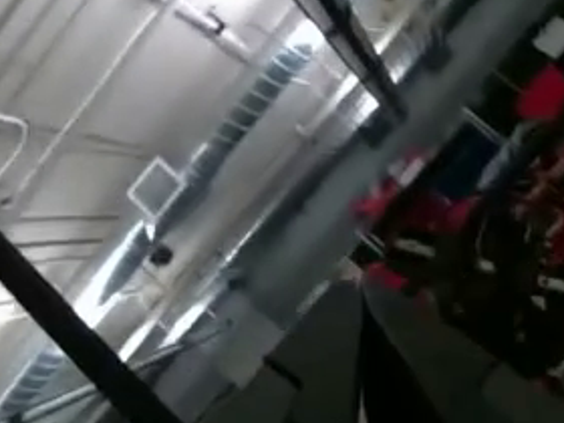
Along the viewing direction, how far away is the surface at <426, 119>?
5.06m

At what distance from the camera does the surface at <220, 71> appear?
4.17m

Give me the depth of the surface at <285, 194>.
5.45m

